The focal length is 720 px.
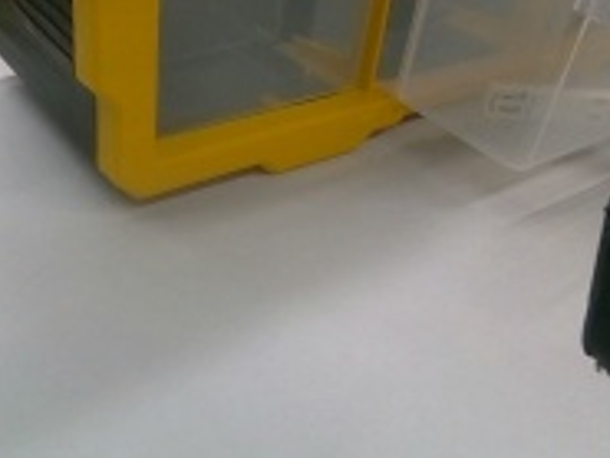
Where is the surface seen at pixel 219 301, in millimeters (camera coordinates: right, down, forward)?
(-30, 25, 245)

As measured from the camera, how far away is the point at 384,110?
0.34m

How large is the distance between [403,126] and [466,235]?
9.1 cm

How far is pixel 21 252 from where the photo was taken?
0.817 ft

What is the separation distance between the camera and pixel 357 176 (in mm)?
326

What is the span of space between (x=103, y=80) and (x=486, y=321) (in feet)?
0.51

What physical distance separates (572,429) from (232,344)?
10.2 centimetres

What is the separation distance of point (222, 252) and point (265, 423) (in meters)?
0.08

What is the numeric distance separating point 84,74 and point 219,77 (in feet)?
0.21

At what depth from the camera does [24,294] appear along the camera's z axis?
0.761ft

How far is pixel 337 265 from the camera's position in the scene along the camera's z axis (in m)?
0.27

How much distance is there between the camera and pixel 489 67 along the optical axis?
29.4cm

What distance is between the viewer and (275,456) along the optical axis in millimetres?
199

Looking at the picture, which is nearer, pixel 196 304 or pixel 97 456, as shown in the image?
pixel 97 456

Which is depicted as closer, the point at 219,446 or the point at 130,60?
the point at 219,446

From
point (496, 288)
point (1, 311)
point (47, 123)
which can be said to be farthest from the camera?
point (47, 123)

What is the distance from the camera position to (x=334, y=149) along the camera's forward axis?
1.092ft

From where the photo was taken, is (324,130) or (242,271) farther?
(324,130)

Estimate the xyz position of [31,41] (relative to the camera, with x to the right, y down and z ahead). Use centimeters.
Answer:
(-11.5, -7.9, 28.4)

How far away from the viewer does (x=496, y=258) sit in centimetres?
29.0

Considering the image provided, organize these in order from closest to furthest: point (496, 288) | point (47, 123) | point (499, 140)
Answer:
point (496, 288) → point (499, 140) → point (47, 123)

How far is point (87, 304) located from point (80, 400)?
4.0cm

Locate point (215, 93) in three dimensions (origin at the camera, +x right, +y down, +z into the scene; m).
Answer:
(-0.037, -0.055, 0.287)
